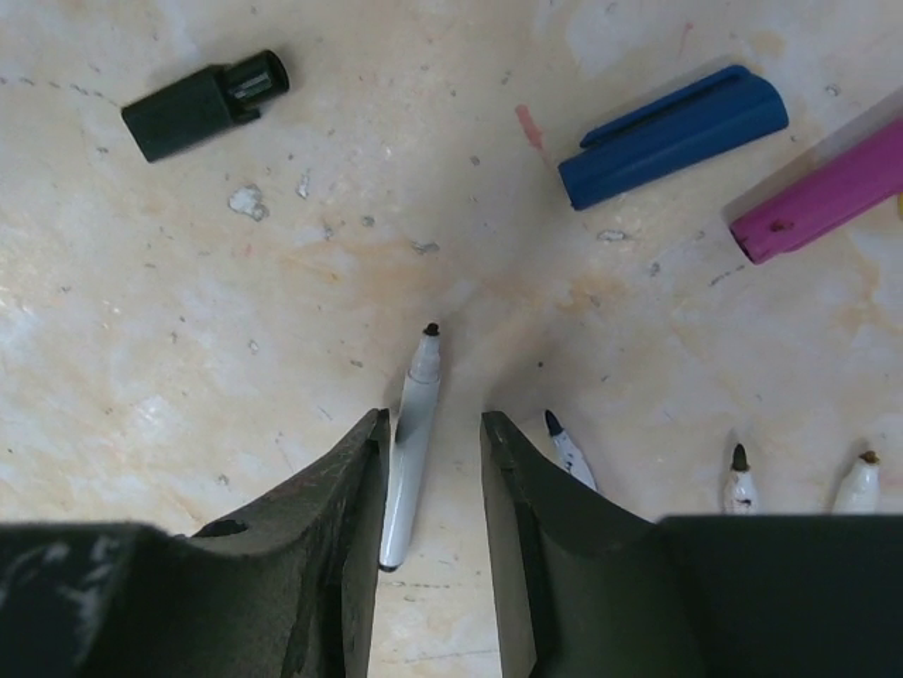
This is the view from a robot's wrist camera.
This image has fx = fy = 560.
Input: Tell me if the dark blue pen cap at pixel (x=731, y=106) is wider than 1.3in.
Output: No
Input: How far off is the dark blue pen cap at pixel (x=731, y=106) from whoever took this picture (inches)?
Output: 4.0in
